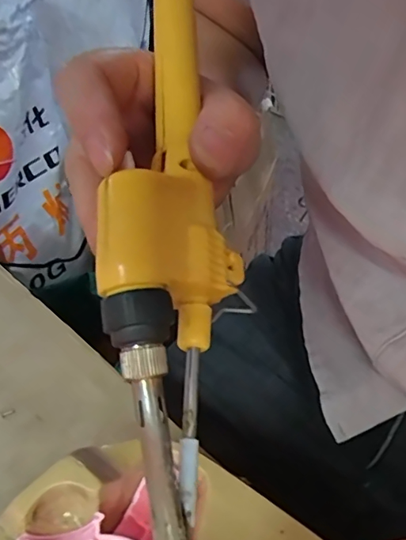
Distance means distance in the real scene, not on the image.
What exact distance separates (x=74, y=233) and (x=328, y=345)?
2.126 feet

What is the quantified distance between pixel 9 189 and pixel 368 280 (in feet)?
1.95

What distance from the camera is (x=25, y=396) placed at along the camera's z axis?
0.27 metres

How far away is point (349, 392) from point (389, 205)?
0.13 m

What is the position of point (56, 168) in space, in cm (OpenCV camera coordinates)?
(-23.5, -16.4, 79.6)

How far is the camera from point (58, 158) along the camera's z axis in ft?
2.65

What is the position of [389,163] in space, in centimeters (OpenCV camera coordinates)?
(7.2, -4.1, 19.1)

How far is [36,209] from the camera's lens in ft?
2.58

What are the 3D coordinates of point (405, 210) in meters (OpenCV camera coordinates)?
(0.076, -0.022, 0.186)

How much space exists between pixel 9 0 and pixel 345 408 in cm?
165.1

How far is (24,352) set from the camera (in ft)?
0.97

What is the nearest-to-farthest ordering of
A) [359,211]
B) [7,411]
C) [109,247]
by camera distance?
[109,247]
[359,211]
[7,411]

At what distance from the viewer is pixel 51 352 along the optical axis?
292 mm

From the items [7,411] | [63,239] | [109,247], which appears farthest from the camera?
[63,239]

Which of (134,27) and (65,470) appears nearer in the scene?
(65,470)

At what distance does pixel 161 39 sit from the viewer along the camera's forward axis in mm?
183

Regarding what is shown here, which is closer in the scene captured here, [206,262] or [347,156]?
[206,262]

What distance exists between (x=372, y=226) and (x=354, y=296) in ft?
0.19

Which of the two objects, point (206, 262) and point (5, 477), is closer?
point (206, 262)

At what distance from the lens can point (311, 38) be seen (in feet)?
0.73

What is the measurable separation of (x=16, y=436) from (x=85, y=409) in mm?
36

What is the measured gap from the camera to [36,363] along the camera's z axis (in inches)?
11.34

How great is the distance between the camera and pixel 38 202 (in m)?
0.79
